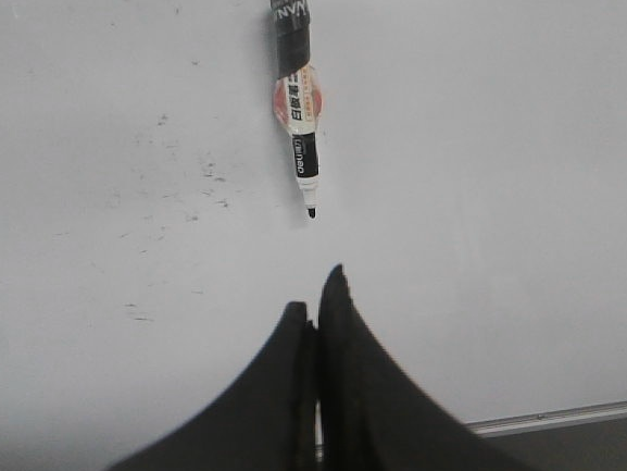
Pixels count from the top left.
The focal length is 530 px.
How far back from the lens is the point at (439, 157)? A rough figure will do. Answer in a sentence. It's 14 inches away.
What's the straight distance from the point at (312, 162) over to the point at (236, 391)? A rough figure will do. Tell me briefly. Roughly 10 inches in a straight line.
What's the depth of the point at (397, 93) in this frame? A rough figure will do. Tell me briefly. Maybe 13 inches.
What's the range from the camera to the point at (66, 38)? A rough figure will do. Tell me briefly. Around 12 inches.
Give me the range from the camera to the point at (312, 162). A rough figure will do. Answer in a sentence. I'd estimate 13 inches.
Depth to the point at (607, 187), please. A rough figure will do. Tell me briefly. Looks like 15 inches.
